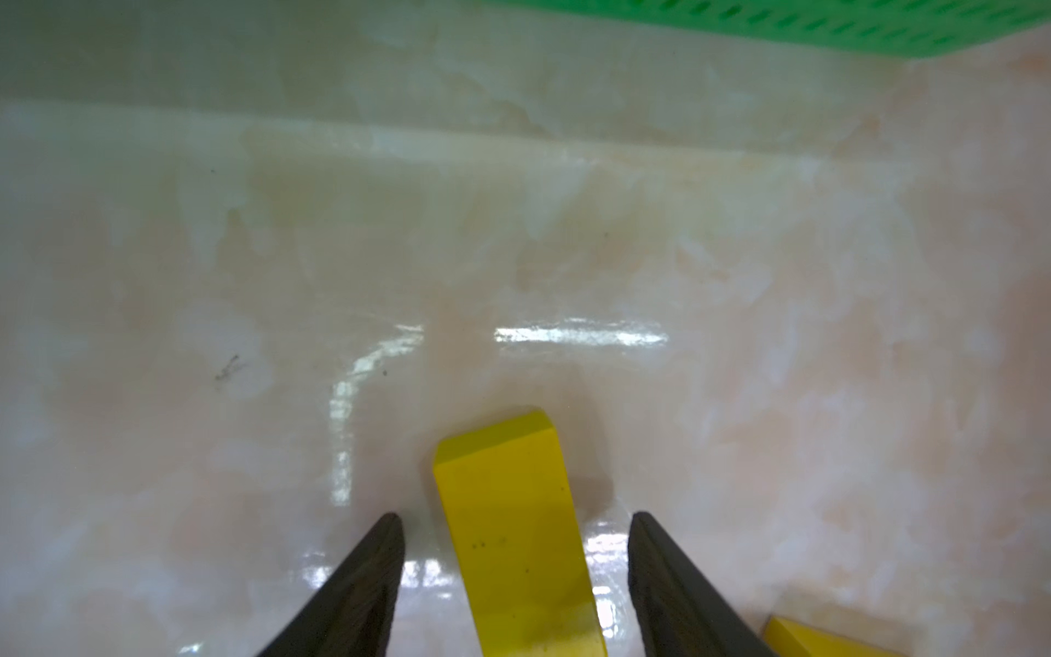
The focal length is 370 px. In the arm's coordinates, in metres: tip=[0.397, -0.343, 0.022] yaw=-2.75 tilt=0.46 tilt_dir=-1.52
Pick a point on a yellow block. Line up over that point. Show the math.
Yellow block: pixel (501, 455)
Going straight down, the gripper lands at: (519, 529)
Gap right in the image ≈ -0.006 m
Gap up in the image ≈ 0.021 m
Image right, in the arm's axes = (cos(yaw), sin(yaw)) = (cos(-2.75), sin(-2.75)) = (-0.924, -0.382)
Image up, in the arm's axes = (-sin(yaw), cos(yaw)) = (0.382, -0.924)
Move = gap right × image right + gap up × image up = -0.006 × (-0.924, -0.382) + 0.021 × (0.382, -0.924) = (0.014, -0.017) m
Target = tip + move = (0.397, -0.343) + (0.014, -0.017) = (0.411, -0.360) m
Length of the move = √(0.014² + (-0.017)²) = 0.022 m
Already lined up (within 0.02 m)? 0.022 ≥ 0.02, so no
